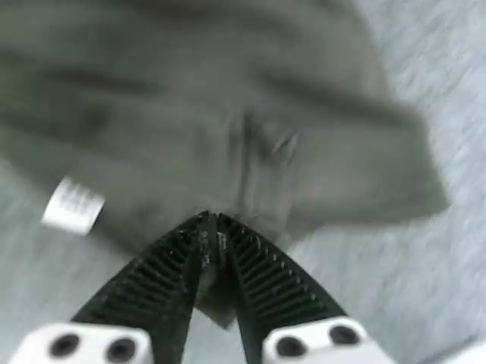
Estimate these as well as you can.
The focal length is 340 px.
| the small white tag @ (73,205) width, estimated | 23 millimeters. |
